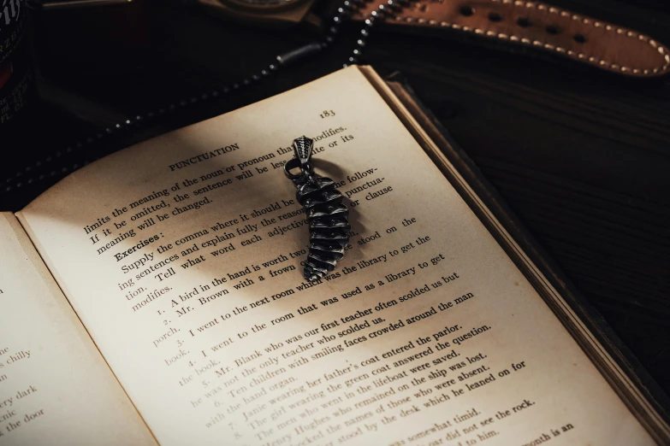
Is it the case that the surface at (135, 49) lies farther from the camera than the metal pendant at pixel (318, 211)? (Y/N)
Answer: Y.
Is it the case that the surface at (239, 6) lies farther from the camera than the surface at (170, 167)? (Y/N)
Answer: Y.
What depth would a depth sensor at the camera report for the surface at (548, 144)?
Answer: Approximately 37.2cm.
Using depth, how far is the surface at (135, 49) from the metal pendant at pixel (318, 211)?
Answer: Approximately 11.0cm.
